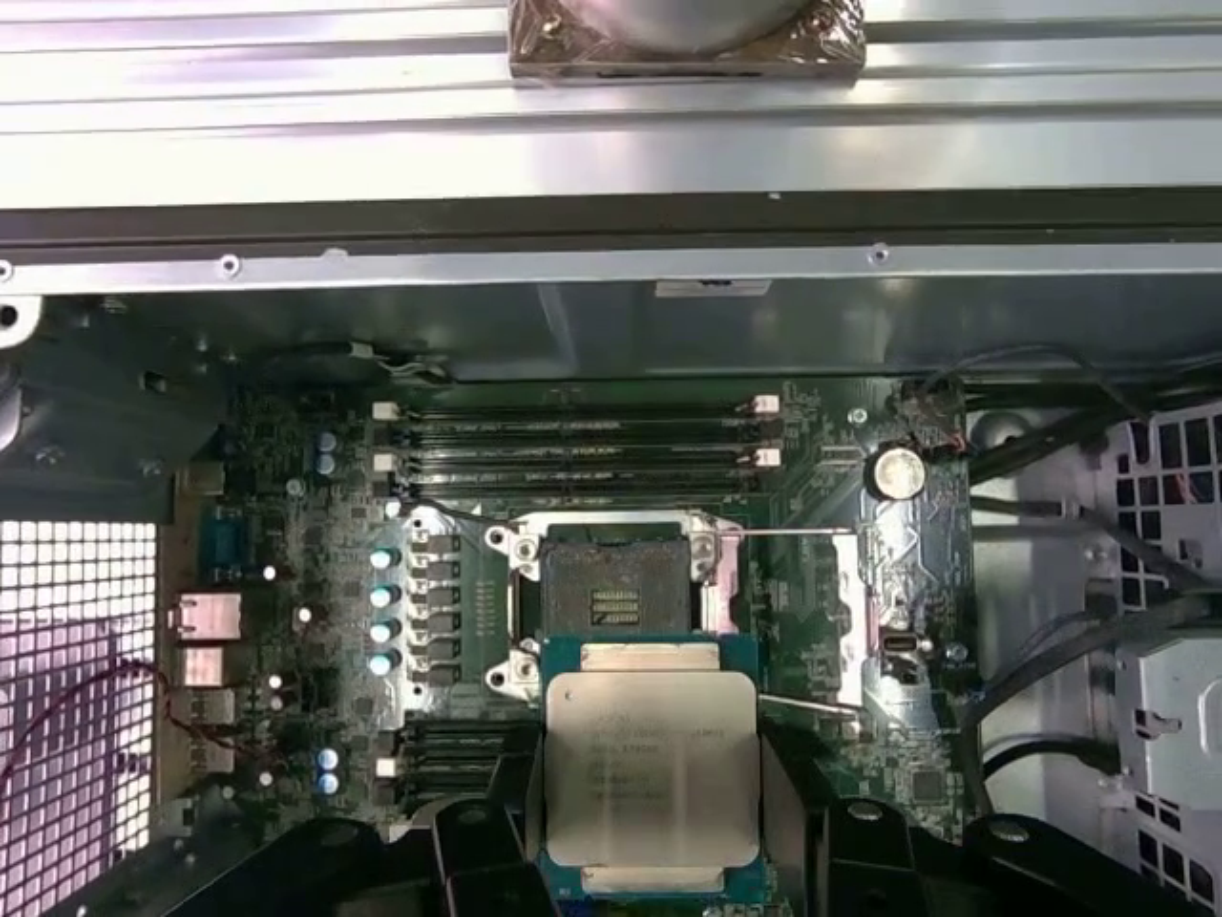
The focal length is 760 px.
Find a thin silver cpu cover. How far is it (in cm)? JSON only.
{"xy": [652, 753], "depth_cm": 15.4}
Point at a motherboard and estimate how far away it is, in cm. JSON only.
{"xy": [413, 545], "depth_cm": 30.4}
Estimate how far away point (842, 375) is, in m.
0.31
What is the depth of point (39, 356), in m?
0.18
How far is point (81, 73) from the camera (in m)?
0.34
